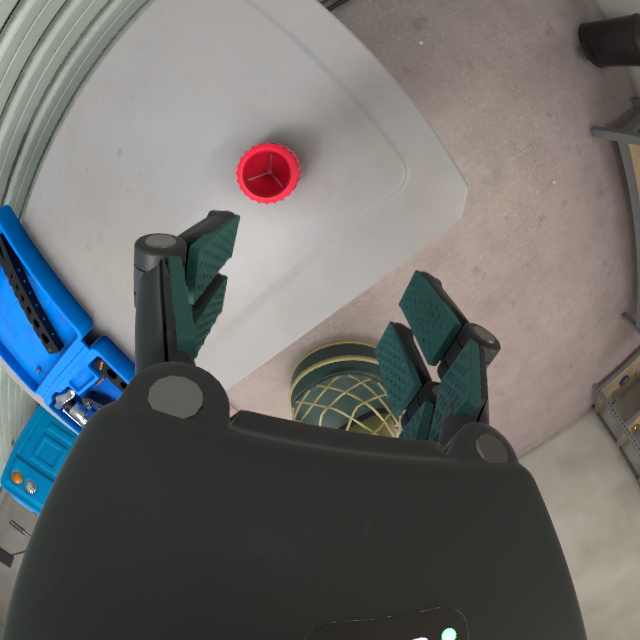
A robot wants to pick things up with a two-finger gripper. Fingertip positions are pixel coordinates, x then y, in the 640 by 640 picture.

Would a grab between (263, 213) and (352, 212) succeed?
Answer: No

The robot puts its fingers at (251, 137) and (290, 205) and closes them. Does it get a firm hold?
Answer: Yes

